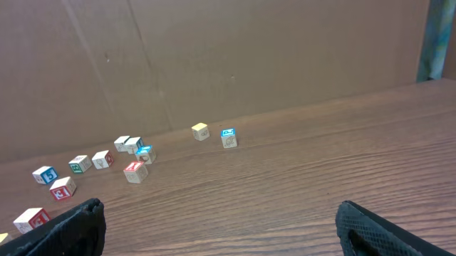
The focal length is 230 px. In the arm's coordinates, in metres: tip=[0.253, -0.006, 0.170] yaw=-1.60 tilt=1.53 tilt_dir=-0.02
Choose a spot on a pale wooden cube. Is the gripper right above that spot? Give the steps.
Pale wooden cube: pixel (33, 217)
Going straight down, the gripper lands: below the picture
Offset right in the picture ≈ -0.357 m
Offset up in the picture ≈ 0.196 m
Picture right, in the arm's axes = (cos(yaw), sin(yaw)) = (cos(-1.60), sin(-1.60)) = (-0.029, -1.000)
Picture up, in the arm's axes = (-sin(yaw), cos(yaw)) = (1.000, -0.029)
Move = offset right × picture right + offset up × picture up = -0.357 × (-0.029, -1.000) + 0.196 × (1.000, -0.029) = (0.206, 0.351) m
Target = tip + move = (0.253, -0.006) + (0.206, 0.351) = (0.459, 0.345) m
Length of the move = √(0.206² + 0.351²) = 0.407 m
Lined up (within 0.02 m)? 0.407 ≥ 0.02, so no
